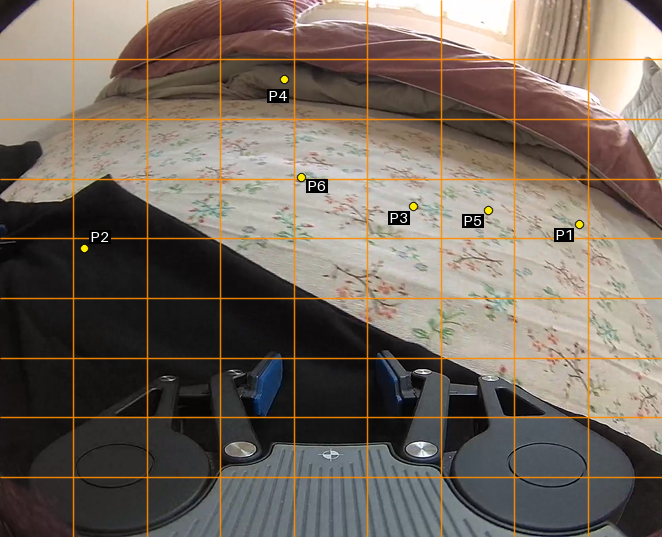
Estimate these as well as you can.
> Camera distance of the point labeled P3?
294 millimetres
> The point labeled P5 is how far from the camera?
309 millimetres
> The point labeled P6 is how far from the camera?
310 millimetres
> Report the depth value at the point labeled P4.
559 millimetres
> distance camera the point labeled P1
327 millimetres
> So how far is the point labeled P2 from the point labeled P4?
560 millimetres
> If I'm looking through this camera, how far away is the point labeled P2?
200 millimetres
